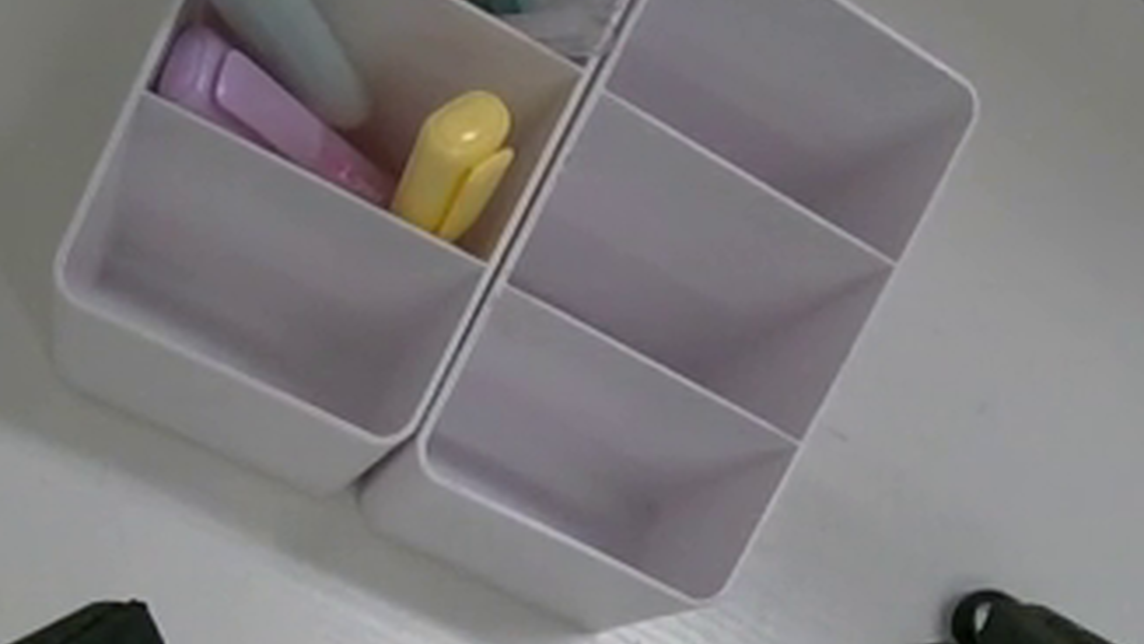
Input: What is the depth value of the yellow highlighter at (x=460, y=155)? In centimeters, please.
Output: 31.9 cm
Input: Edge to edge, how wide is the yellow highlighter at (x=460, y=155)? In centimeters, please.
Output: 2.2 cm
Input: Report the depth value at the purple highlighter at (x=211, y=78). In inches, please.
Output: 12.8 in
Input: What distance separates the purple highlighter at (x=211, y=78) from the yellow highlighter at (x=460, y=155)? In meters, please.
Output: 0.064 m
